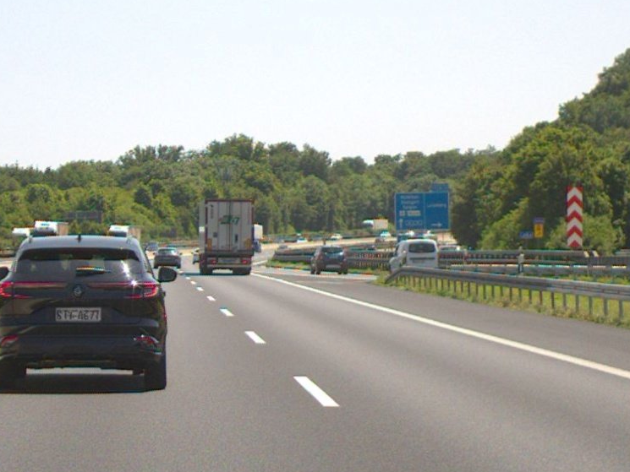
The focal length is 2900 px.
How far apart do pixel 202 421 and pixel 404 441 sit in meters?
2.67

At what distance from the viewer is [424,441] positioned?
71.8 ft

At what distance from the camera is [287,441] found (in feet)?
71.3

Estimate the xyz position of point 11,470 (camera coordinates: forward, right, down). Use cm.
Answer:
(1875, -197, 152)

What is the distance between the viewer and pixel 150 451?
809 inches

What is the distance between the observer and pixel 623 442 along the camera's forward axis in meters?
21.9

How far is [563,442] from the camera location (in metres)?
21.8

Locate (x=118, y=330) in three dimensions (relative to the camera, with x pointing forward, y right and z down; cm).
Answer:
(2798, -190, 91)

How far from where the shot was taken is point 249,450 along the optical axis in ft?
67.9

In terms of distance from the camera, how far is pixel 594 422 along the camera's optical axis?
79.8 ft

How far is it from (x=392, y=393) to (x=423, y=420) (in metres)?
3.96

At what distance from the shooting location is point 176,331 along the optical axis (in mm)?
27944

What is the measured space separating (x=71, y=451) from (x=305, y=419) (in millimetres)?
4317

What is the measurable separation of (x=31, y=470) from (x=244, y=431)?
13.8 ft

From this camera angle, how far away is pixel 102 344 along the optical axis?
2792cm

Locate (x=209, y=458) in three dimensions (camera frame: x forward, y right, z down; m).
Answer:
(19.76, -0.72, 1.51)
